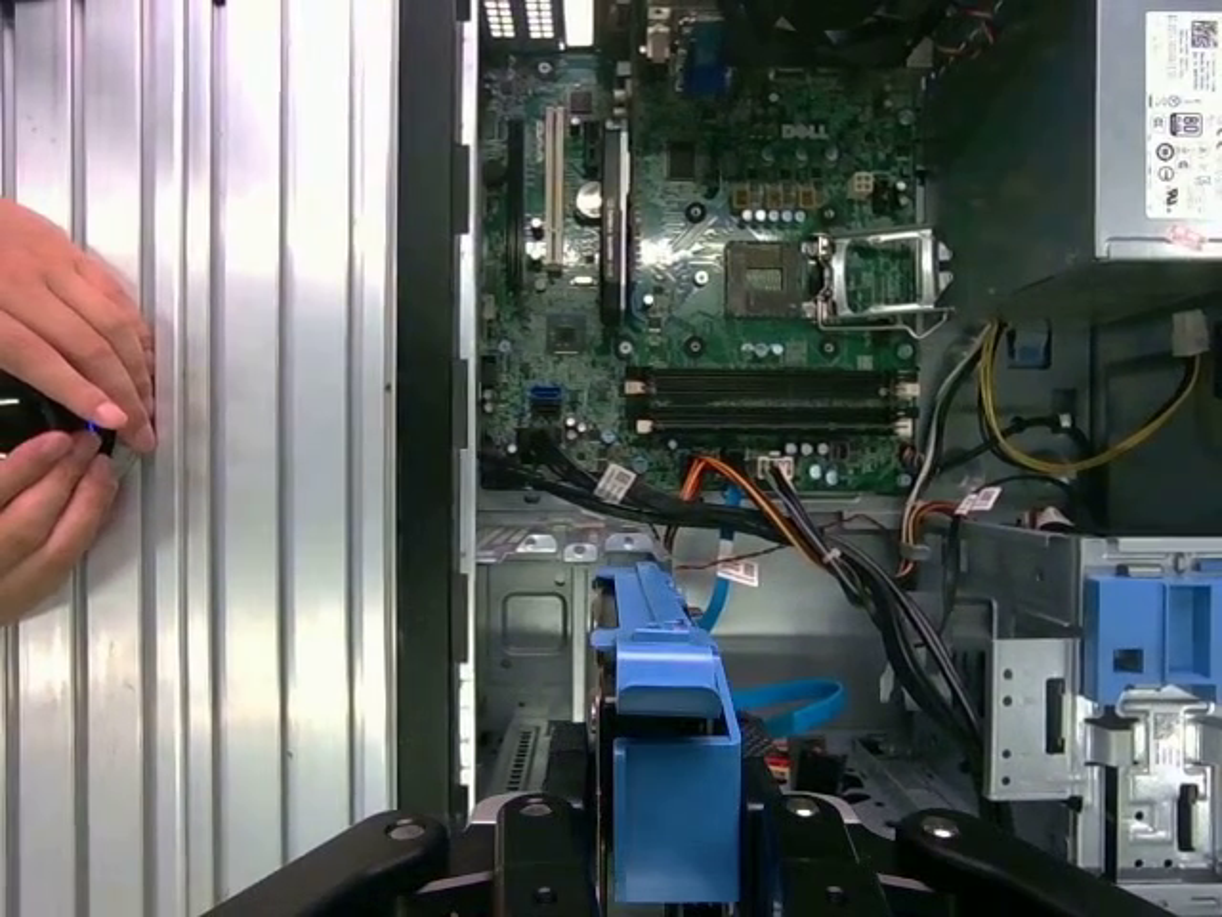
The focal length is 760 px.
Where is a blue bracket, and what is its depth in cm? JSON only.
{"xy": [676, 784], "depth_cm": 12.4}
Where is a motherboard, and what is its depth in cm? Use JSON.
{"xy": [659, 195], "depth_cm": 42.4}
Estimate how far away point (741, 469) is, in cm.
41.0
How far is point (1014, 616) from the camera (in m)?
0.326
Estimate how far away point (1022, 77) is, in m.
0.335
